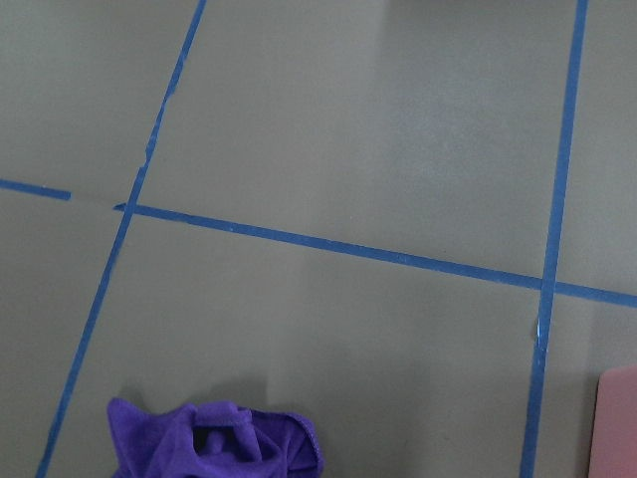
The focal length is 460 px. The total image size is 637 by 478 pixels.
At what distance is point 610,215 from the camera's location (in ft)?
1.286

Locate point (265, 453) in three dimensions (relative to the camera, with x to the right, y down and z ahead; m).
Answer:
(-0.043, 0.171, 0.364)

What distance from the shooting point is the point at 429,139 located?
435 mm

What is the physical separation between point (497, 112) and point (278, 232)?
0.235 m

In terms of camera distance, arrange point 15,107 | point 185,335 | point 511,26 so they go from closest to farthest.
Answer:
point 185,335, point 511,26, point 15,107

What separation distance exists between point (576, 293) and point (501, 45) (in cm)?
24.6

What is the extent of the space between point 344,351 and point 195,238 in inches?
7.04

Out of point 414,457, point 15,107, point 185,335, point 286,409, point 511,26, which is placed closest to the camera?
point 414,457

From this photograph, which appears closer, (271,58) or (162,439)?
(162,439)

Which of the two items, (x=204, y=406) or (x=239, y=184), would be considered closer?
(x=204, y=406)

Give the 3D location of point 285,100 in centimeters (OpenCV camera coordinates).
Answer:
(-3.5, -14.1, 47.1)

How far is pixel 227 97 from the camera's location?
1.581ft

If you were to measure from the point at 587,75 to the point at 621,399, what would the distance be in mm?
289

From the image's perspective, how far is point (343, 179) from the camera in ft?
1.438

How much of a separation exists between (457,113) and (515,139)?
0.191 feet

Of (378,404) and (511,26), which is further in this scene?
(511,26)

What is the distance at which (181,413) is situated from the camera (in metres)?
0.379

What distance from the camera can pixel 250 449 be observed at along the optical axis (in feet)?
1.160

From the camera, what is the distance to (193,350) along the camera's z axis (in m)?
0.419

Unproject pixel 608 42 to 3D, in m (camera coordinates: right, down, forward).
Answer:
(0.273, -0.184, 0.432)

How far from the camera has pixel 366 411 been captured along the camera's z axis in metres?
0.383

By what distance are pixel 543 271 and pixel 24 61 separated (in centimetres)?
60.4

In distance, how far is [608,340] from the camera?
1.206 ft
